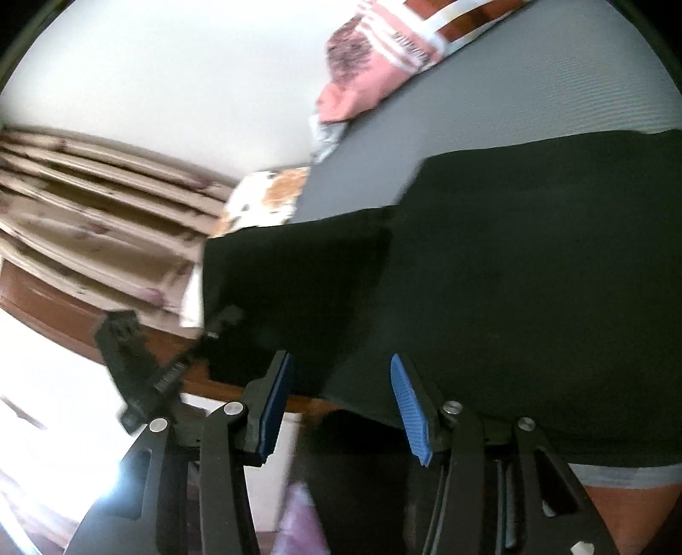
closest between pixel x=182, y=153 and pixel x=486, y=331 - pixel x=486, y=331
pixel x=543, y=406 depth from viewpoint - 89 mm
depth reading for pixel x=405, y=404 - 90 mm
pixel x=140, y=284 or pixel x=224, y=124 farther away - pixel x=140, y=284
